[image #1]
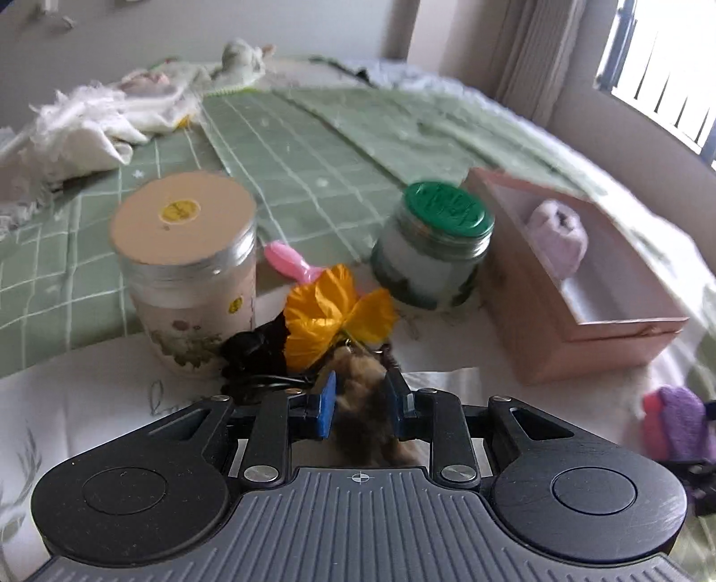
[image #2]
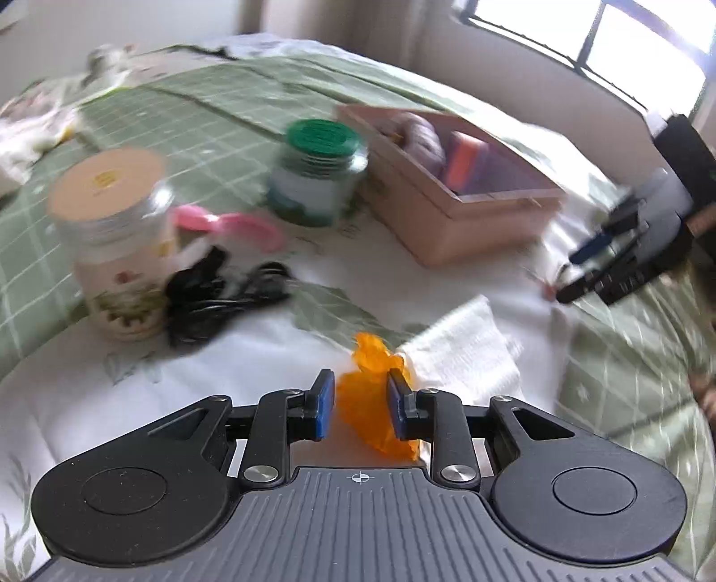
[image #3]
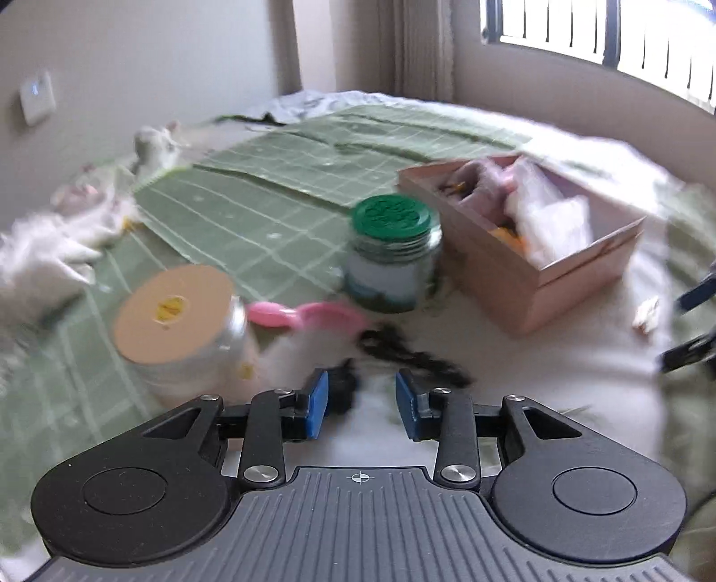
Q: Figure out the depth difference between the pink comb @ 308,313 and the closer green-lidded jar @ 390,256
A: 42 millimetres
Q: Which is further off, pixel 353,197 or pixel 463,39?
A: pixel 463,39
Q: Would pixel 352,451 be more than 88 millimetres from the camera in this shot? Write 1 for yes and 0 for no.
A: 1
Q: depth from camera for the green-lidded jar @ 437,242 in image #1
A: 211 millimetres
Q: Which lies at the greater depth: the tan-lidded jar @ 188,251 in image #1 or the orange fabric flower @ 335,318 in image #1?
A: the orange fabric flower
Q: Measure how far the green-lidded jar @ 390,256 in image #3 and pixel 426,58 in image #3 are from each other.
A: 1884 millimetres
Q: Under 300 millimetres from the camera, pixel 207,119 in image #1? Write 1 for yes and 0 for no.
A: 0
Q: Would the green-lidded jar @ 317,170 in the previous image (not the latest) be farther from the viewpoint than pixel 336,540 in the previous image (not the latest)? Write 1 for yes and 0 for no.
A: 1
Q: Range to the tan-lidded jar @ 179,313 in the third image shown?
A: 154 millimetres
